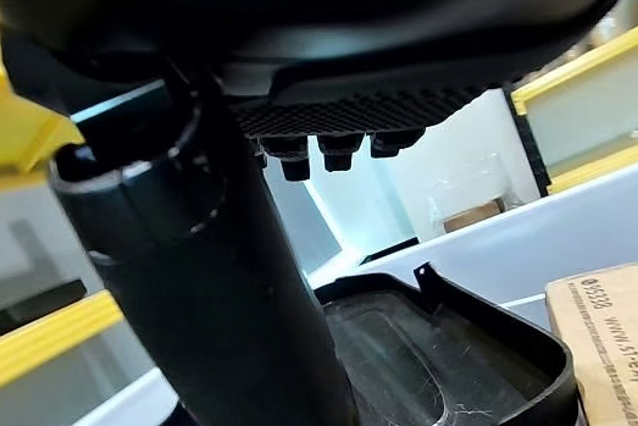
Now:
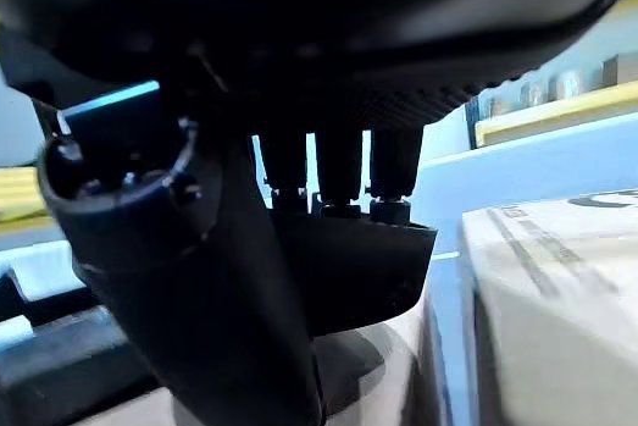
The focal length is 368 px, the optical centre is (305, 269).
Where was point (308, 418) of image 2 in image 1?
on the gripper
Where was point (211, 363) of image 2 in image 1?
on the gripper
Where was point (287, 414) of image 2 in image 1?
on the gripper
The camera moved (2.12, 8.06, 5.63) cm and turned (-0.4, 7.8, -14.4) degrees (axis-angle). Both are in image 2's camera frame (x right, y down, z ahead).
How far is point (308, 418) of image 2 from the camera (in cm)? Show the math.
In image 1: it moves with the camera, so can't triangulate
Depth ≈ 7.6 cm
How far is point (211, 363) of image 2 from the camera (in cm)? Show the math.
In image 1: it moves with the camera, so can't triangulate
Depth ≈ 6.2 cm
